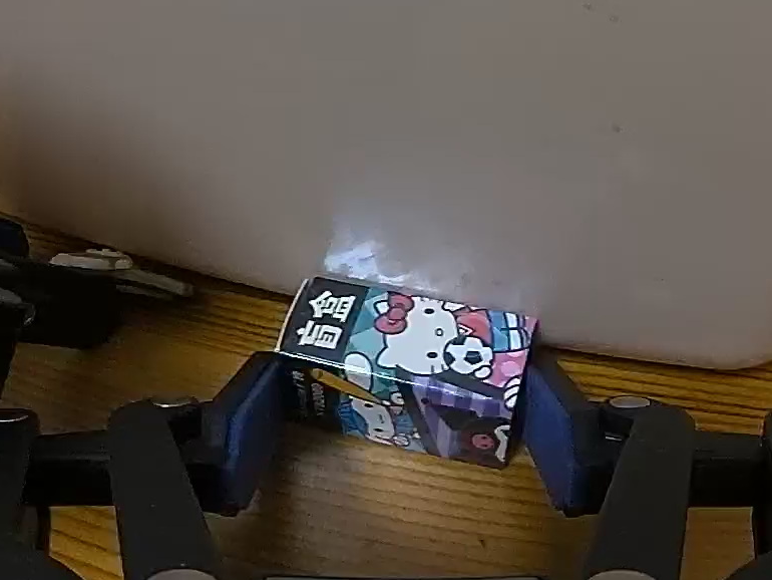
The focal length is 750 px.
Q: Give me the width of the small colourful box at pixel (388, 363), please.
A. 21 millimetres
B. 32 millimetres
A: B
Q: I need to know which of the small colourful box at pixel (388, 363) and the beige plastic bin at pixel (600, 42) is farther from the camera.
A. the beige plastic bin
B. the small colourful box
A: B
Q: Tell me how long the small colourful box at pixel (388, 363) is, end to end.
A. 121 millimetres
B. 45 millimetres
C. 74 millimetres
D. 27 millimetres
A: B
